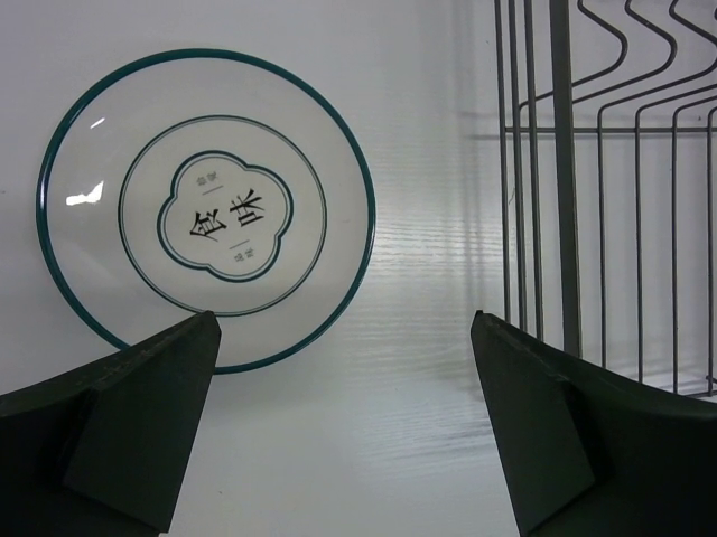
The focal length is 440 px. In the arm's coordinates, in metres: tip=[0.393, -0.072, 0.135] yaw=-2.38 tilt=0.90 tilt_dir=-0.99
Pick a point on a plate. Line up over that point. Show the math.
Plate: pixel (207, 207)
Going straight down, the gripper lands at: (308, 302)
Gap right in the picture ≈ -0.057 m
Gap up in the picture ≈ 0.057 m
Picture right, in the arm's axes = (cos(yaw), sin(yaw)) = (cos(-2.38), sin(-2.38)) = (-0.724, -0.690)
Picture up, in the arm's axes = (-sin(yaw), cos(yaw)) = (0.690, -0.724)
Move = gap right · picture right + gap up · picture up = -0.057 · (-0.724, -0.690) + 0.057 · (0.690, -0.724) = (0.081, -0.002) m
New position = tip + move = (0.393, -0.072) + (0.081, -0.002) = (0.474, -0.074) m
Length of the move = √(0.081² + (-0.002)²) = 0.081 m
Lined up to begin with (within 0.02 m)? 0.081 ≥ 0.02, so no
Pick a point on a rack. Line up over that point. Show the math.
Rack: pixel (605, 168)
Going straight down, the gripper lands at: (308, 302)
Gap right in the picture ≈ 0.210 m
Gap up in the picture ≈ 0.090 m
Picture right, in the arm's axes = (cos(yaw), sin(yaw)) = (cos(-2.38), sin(-2.38)) = (-0.724, -0.690)
Picture up, in the arm's axes = (-sin(yaw), cos(yaw)) = (0.690, -0.724)
Move = gap right · picture right + gap up · picture up = 0.210 · (-0.724, -0.690) + 0.090 · (0.690, -0.724) = (-0.090, -0.210) m
New position = tip + move = (0.393, -0.072) + (-0.090, -0.210) = (0.303, -0.282) m
Length of the move = √((-0.090)² + (-0.210)²) = 0.228 m
Lined up to begin with (within 0.02 m)? 0.228 ≥ 0.02, so no
